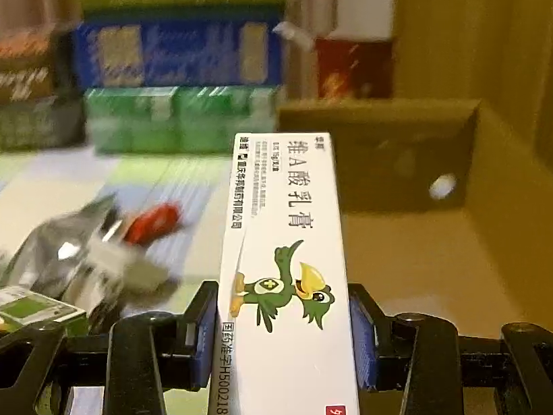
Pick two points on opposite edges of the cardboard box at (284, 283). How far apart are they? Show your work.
True span ~ 3.2 cm
Endpoints: (220, 284), (346, 283)
Span in the image = sqrt((346 - 220)**2 + (284 - 283)**2) = 126 px
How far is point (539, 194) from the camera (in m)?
0.357
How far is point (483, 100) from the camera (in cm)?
83.1
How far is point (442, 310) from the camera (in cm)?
40.3
